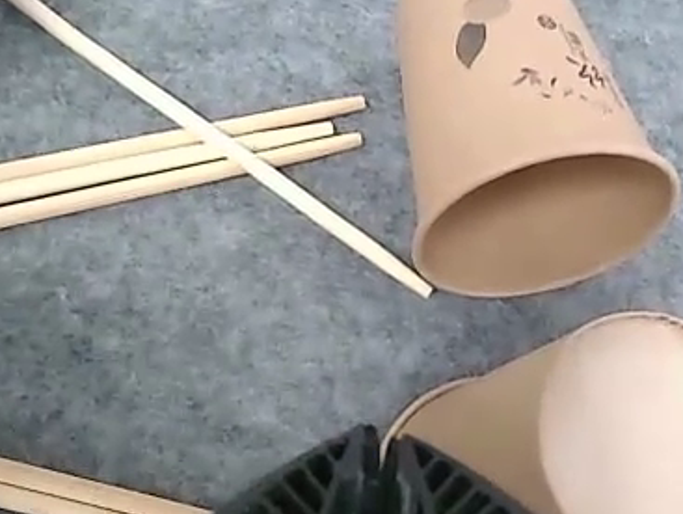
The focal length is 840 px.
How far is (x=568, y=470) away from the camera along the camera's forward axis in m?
0.147

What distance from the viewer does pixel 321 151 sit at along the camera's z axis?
264 millimetres

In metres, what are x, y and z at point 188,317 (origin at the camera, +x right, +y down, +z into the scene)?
(-0.042, 0.017, 0.238)

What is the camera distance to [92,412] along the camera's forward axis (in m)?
0.224

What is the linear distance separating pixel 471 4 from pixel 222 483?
145mm

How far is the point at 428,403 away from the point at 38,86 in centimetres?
14.6

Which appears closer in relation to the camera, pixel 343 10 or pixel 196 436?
pixel 196 436

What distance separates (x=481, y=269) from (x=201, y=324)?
8.3 cm

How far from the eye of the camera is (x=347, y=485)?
12.1 centimetres

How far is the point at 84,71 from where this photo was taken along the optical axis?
0.266m

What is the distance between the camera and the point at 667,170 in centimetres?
20.9

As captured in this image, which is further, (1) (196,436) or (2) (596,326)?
(1) (196,436)

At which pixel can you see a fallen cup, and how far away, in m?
(635, 455), 0.151 m

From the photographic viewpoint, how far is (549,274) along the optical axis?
0.836ft

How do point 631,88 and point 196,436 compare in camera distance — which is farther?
point 631,88

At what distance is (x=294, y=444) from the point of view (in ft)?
0.746

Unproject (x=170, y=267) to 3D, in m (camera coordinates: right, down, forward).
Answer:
(-0.047, 0.003, 0.244)

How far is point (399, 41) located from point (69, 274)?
0.118 meters
